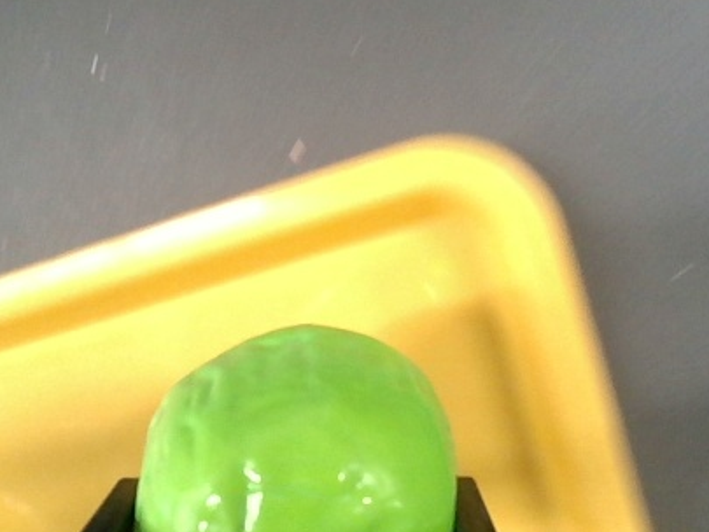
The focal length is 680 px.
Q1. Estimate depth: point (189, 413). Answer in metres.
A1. 0.127m.

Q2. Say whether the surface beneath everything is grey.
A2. Yes, it's grey.

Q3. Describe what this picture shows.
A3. A shiny, rounded green object is held at the bottom of the view between dark gripper tips, above a yellow tray on a grey surface.

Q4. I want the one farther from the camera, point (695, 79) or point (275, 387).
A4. Point (695, 79).

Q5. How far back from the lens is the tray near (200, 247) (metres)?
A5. 0.213m.

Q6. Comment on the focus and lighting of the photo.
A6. The image is rather soft and blurry, with bright light leaving glossy highlights.

